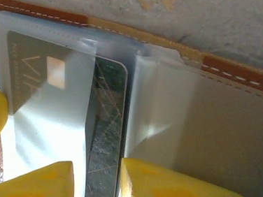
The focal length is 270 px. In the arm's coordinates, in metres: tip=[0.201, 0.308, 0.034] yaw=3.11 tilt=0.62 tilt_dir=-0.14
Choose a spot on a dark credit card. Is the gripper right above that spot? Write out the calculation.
Dark credit card: at (106, 131)
Going straight down, the gripper lands at: (102, 167)
Offset right in the picture ≈ 0.002 m
Offset up in the picture ≈ 0.015 m
Picture right, in the arm's axes = (cos(yaw), sin(yaw)) = (cos(3.11), sin(3.11)) = (-1.000, 0.032)
Picture up, in the arm's axes = (-sin(yaw), cos(yaw)) = (-0.032, -1.000)
Move = offset right · picture right + offset up · picture up = 0.002 · (-1.000, 0.032) + 0.015 · (-0.032, -1.000) = (-0.002, -0.015) m
Target = tip + move = (0.201, 0.308) + (-0.002, -0.015) = (0.199, 0.293) m
Distance to move = √((-0.002)² + (-0.015)²) = 0.015 m
Lined up (within 0.02 m)? 0.015 < 0.02, so yes
